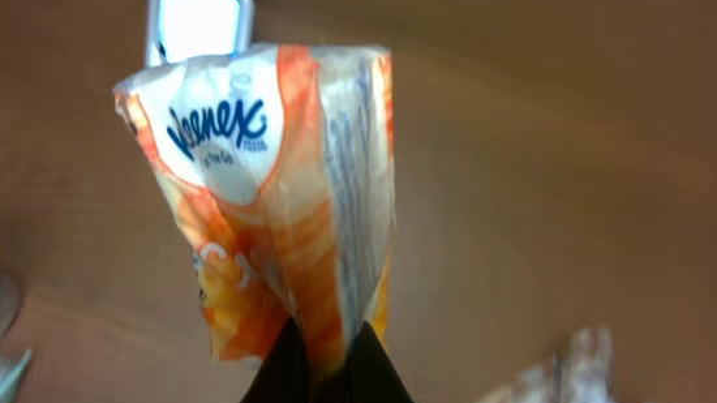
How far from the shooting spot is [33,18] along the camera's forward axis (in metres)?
0.43

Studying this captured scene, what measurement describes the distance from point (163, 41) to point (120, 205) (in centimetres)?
16.3

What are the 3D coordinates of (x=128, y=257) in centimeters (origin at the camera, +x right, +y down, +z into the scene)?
(-21.8, 5.3, 39.2)

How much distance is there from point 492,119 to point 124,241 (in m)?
0.40

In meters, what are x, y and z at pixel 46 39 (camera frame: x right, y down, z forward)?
(-0.335, -0.174, 0.430)

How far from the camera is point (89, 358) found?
36.9 cm

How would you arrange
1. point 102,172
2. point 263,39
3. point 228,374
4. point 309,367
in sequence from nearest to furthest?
point 309,367 → point 228,374 → point 102,172 → point 263,39

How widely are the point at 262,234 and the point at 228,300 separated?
0.090 feet

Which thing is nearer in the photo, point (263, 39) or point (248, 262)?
point (248, 262)

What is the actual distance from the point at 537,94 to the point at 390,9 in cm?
19.8

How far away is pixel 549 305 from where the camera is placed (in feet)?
1.43

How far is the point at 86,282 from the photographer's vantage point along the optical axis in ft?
1.25

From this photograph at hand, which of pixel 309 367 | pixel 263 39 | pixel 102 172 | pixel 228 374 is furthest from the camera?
pixel 263 39

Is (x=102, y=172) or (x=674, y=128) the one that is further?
(x=674, y=128)

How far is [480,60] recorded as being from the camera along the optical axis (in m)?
0.49

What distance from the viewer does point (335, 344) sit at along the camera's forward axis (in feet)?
0.26

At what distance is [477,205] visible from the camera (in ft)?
1.48

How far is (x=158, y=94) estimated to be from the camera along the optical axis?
3.06 inches

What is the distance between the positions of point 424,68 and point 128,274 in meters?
0.38

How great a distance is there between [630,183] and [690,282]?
11.8 centimetres

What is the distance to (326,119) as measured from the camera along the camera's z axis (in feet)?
0.24

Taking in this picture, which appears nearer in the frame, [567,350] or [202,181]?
[202,181]

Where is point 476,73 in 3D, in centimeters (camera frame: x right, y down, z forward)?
(13.6, -14.8, 48.9)
